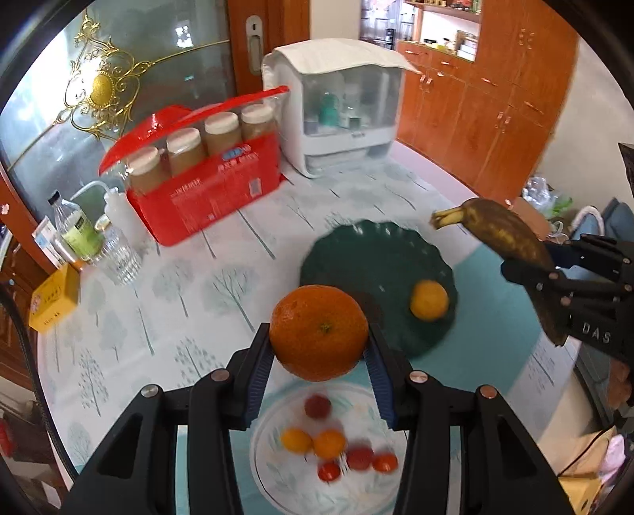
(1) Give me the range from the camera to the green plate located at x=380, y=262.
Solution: approximately 38.4 centimetres
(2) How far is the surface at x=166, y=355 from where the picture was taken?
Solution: approximately 29.8 centimetres
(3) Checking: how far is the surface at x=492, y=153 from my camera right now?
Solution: approximately 126.8 centimetres
